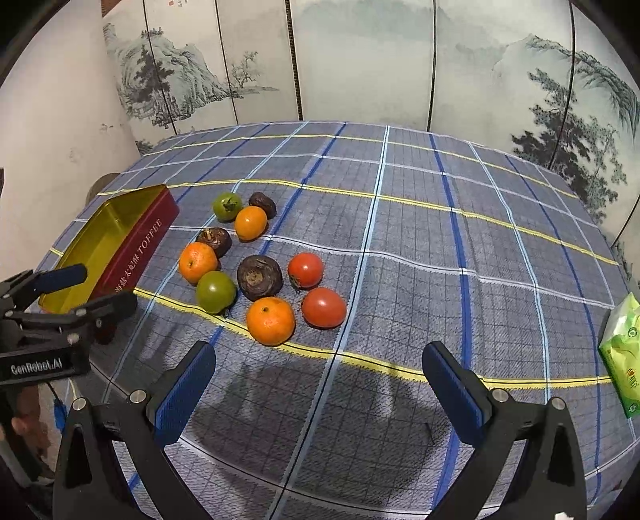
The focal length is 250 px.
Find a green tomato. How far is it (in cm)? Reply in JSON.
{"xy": [227, 203], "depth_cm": 27.6}
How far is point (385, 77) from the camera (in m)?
0.629
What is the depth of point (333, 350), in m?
0.181
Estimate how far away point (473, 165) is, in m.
0.372
